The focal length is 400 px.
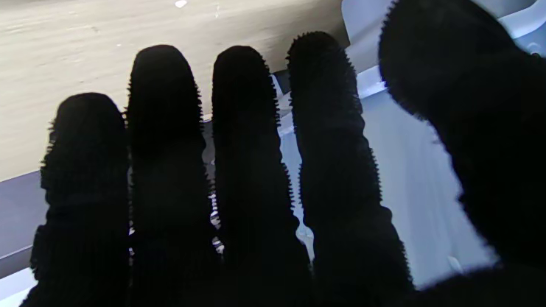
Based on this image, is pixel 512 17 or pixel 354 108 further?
pixel 512 17

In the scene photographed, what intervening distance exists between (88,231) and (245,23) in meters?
0.180

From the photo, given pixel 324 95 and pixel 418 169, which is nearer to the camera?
pixel 324 95

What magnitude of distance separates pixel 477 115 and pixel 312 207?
0.044 meters

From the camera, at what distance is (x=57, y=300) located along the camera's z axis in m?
0.078

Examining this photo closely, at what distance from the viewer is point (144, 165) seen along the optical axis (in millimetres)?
95

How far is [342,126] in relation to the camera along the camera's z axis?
0.334ft

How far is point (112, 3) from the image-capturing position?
158 millimetres

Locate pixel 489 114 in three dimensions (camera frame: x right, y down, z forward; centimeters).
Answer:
(3.4, -0.6, 6.6)

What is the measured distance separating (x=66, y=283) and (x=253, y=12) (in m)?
0.183

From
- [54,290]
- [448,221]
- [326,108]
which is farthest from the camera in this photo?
[448,221]

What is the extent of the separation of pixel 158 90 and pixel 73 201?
3.3 centimetres

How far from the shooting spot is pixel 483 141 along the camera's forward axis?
0.219 ft

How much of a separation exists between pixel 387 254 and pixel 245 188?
35 millimetres

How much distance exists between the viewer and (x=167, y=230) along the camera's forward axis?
91 millimetres

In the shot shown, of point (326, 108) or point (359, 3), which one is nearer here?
point (326, 108)

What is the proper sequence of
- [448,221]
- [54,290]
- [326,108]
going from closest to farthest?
[54,290]
[326,108]
[448,221]

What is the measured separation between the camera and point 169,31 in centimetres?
20.8

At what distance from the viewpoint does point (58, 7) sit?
0.147 m

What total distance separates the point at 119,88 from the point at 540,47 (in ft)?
0.903

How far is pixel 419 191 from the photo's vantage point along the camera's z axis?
227 mm

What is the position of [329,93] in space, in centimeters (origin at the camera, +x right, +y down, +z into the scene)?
(1.4, -1.6, 10.5)

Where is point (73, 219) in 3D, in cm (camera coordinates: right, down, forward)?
(-4.3, 1.4, 8.5)
